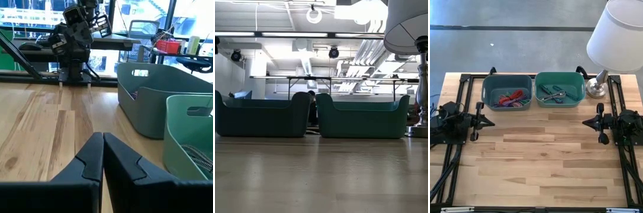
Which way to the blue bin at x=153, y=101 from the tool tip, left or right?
Right
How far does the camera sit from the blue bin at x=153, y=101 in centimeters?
37.7 centimetres
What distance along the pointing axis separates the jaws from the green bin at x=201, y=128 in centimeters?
23.5 centimetres
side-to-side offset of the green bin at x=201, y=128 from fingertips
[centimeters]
Right by 21.1 centimetres
